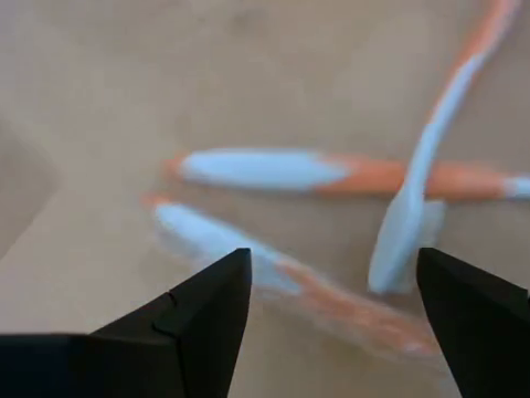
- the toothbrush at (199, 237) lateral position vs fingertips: Left by 5 cm
